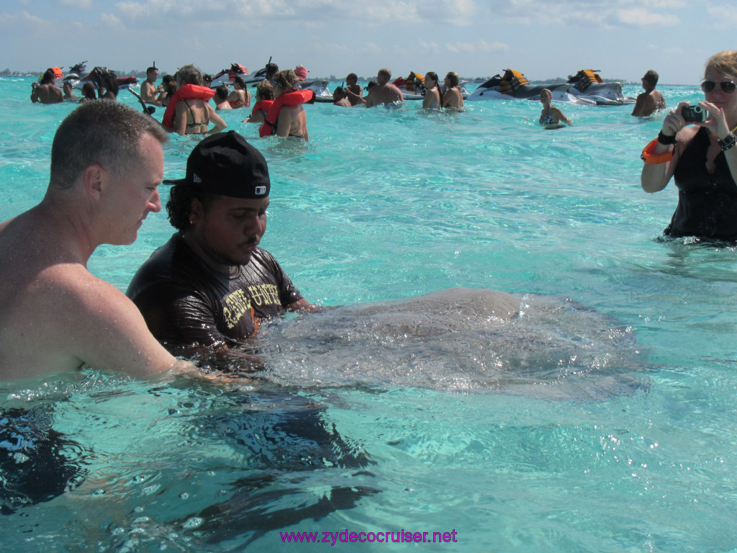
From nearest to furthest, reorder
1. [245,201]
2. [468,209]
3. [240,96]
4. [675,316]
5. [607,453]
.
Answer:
[607,453] < [245,201] < [675,316] < [468,209] < [240,96]

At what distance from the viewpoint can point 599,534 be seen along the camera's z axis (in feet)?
6.72

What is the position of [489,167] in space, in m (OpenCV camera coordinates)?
(2.20, -1.99, 11.53)

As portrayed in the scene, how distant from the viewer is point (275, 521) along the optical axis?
6.64ft

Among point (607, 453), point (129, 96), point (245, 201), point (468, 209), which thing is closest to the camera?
point (607, 453)

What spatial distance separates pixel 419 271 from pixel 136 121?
387cm

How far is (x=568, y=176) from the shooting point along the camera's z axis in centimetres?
1105

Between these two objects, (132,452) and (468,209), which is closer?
(132,452)

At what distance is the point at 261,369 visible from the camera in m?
2.84

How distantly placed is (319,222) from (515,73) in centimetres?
2215

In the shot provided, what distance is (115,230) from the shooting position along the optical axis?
2.12 meters

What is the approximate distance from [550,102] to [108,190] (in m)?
16.2

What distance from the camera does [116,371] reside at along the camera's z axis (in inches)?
84.1

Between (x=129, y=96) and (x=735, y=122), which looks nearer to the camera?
(x=735, y=122)

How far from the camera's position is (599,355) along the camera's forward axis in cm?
322

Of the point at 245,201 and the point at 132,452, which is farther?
the point at 245,201

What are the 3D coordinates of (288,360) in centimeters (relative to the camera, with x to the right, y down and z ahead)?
(-38, 40, 305)

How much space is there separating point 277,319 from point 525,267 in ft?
9.92

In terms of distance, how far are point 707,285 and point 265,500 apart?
3.99m

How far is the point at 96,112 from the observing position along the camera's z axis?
2.08 meters

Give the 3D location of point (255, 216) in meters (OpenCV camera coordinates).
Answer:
(-0.55, -0.29, 3.07)

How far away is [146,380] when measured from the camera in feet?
7.47

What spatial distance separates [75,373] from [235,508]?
710 mm
